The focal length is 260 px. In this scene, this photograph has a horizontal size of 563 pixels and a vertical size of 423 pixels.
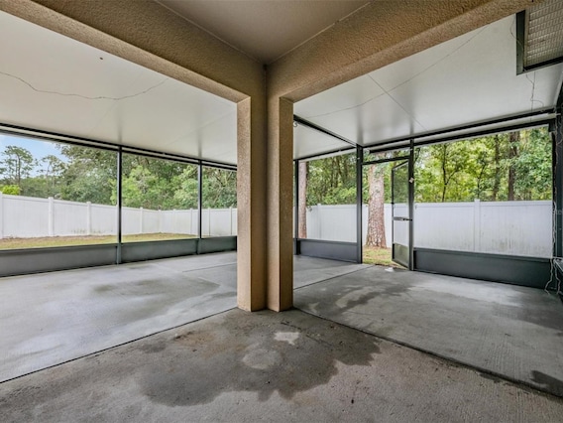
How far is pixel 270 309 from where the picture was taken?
3027 mm

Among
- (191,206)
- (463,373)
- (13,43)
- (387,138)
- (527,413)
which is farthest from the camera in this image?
(191,206)

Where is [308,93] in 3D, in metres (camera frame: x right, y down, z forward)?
(0.29, -1.28, 2.86)

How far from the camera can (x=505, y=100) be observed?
3810 millimetres

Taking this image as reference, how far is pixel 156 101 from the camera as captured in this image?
3651mm

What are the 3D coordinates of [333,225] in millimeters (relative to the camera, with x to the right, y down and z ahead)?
(1335, 378, 6862)

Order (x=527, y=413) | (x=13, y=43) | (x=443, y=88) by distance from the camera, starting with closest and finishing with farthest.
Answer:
1. (x=527, y=413)
2. (x=13, y=43)
3. (x=443, y=88)

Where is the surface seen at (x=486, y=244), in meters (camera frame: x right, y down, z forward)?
(3.57, 0.58, 4.74)

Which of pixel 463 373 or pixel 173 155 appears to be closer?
pixel 463 373

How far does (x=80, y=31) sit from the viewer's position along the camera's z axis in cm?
172

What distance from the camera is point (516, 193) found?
7.91 m

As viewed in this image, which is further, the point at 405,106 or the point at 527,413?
the point at 405,106

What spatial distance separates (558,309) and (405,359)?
2.62m

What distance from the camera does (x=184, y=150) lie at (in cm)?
649

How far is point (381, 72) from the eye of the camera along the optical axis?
9.61 feet

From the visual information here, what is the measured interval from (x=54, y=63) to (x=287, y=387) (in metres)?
3.73

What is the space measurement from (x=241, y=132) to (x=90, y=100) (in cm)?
242

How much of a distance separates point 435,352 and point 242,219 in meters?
2.14

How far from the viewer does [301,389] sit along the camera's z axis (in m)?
1.64

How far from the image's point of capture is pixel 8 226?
15.8 feet

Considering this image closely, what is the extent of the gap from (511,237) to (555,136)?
5.34 ft

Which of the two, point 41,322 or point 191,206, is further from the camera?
point 191,206

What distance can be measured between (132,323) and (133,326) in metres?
0.08
